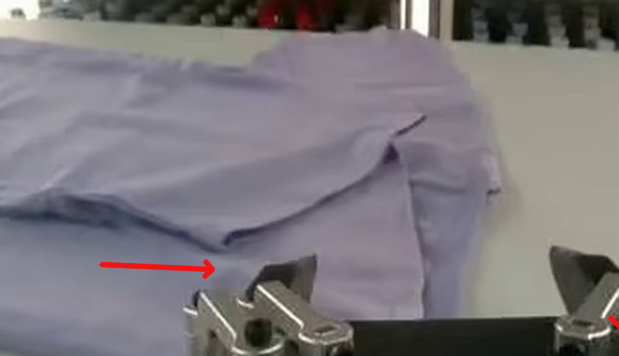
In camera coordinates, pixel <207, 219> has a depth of 337 millimetres.
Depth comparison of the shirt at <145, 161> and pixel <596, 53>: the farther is pixel <596, 53>.
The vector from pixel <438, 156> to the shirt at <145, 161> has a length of 185 millimetres.
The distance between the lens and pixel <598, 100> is 423 millimetres.
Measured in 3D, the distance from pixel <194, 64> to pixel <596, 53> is 348 millimetres.
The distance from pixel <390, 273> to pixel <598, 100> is 249 millimetres.
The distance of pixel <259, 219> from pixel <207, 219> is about 28 millimetres.
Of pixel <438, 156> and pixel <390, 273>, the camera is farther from pixel <438, 156>.
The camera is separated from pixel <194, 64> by 500 millimetres.
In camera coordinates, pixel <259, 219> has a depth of 333 millimetres.
